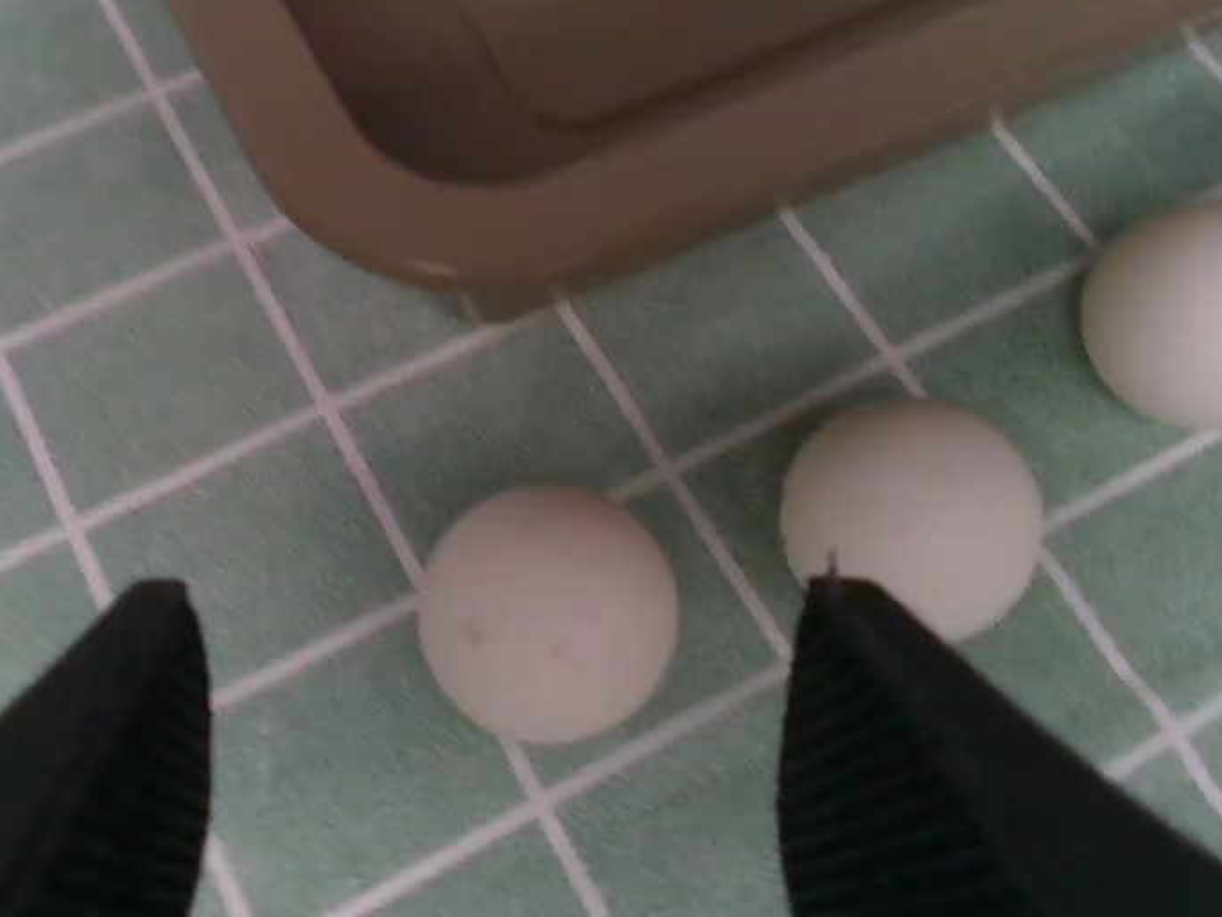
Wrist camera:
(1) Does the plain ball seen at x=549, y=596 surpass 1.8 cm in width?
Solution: Yes
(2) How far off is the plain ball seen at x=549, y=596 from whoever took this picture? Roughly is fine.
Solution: Maybe 23 cm.
